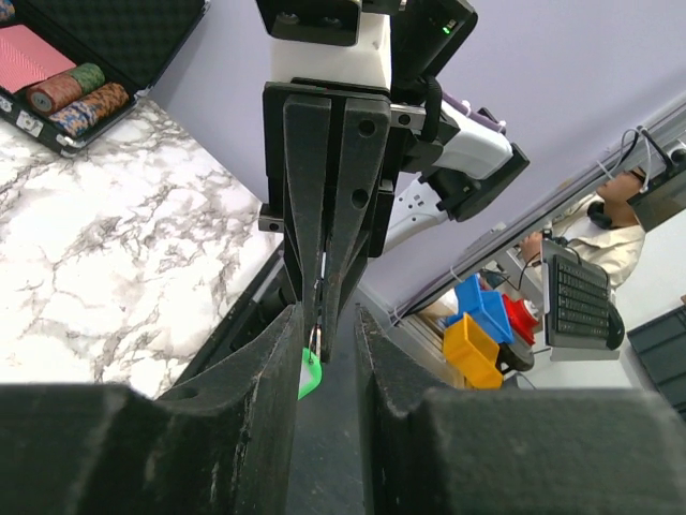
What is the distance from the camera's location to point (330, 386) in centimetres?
70.1

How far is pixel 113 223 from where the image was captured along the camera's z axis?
590 millimetres

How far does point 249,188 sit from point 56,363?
538 mm

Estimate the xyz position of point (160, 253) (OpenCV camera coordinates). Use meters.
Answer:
(-0.274, -0.013, 0.618)

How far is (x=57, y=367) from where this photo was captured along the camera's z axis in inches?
17.21

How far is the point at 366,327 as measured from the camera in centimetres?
12.1

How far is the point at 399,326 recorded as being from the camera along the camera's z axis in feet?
3.19

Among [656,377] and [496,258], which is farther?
[656,377]

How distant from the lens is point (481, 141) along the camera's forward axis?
1.429 ft

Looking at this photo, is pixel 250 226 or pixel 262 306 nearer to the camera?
pixel 262 306

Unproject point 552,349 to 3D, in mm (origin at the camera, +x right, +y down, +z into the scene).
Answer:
(319, 133, 643)

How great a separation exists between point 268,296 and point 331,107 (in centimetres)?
53.0

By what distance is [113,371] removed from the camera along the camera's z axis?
47.3 centimetres

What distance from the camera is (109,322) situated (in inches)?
19.85

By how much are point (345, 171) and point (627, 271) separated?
1554mm

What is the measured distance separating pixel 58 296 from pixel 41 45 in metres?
0.44

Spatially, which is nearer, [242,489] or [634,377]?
[242,489]
